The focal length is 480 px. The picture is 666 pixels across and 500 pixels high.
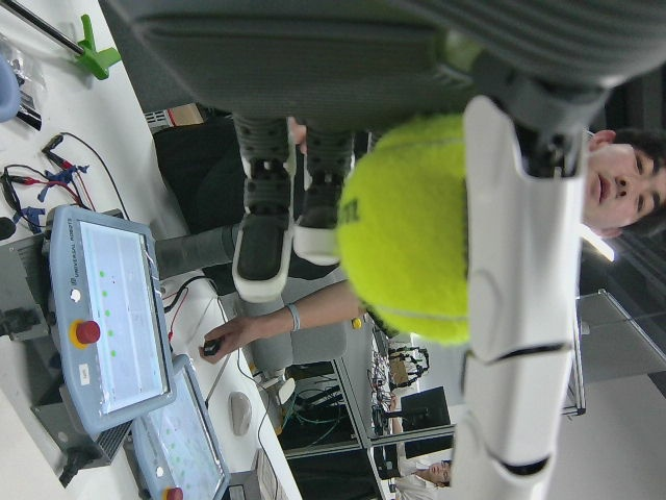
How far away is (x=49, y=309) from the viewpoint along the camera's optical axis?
0.528 metres

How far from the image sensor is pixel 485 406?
83 mm

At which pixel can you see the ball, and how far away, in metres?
[416, 223], 0.087 metres

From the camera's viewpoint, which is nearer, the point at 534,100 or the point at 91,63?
the point at 534,100

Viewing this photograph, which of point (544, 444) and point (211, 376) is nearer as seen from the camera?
point (544, 444)

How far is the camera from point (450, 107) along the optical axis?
87 millimetres

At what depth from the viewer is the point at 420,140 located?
0.288 ft

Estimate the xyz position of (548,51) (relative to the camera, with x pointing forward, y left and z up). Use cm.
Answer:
(5.7, -2.5, 2.3)

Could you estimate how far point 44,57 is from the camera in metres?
0.758

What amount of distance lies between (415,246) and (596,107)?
1.45 inches

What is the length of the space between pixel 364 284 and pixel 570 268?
3.9 cm

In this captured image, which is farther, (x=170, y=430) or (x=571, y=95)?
(x=170, y=430)

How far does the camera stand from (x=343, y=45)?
74 mm

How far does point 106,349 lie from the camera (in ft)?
1.940

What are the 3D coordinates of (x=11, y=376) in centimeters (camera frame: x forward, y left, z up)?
(54.5, 36.7, -14.6)

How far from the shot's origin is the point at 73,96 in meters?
0.806

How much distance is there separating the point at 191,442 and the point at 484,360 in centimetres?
82.9

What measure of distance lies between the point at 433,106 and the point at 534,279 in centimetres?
3.6
